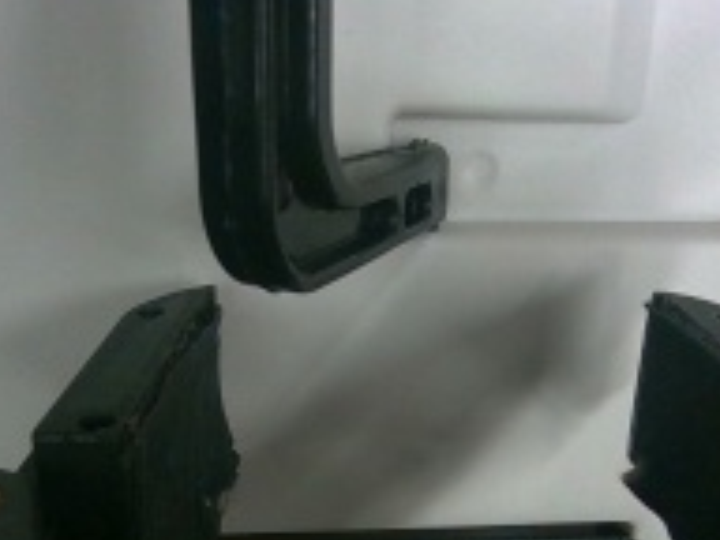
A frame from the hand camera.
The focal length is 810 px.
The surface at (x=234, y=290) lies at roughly 0.115 meters from the camera.
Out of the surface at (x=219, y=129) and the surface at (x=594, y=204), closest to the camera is the surface at (x=219, y=129).
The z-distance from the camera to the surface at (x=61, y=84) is 0.106 meters.
